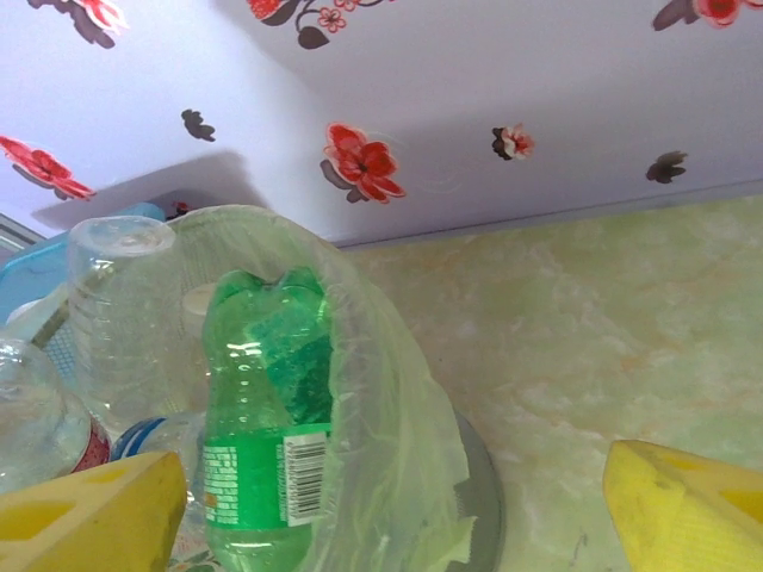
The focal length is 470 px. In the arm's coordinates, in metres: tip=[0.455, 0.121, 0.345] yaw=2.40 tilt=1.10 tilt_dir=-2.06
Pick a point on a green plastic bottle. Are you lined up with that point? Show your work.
Green plastic bottle: pixel (266, 340)
Going straight down, the gripper lands at: (597, 566)
Gap right in the picture ≈ -0.077 m
Gap up in the picture ≈ 0.069 m
Picture right, in the arm's axes = (cos(yaw), sin(yaw)) = (cos(2.40), sin(2.40)) = (-0.737, 0.675)
Picture up, in the arm's axes = (-sin(yaw), cos(yaw)) = (-0.675, -0.737)
Move = gap right · picture right + gap up · picture up = -0.077 · (-0.737, 0.675) + 0.069 · (-0.675, -0.737) = (0.010, -0.103) m
Target = tip + move = (0.455, 0.121) + (0.010, -0.103) = (0.465, 0.018) m
Distance to move = √(0.010² + (-0.103)²) = 0.103 m
Lined up (within 0.02 m)? 0.103 ≥ 0.02, so no
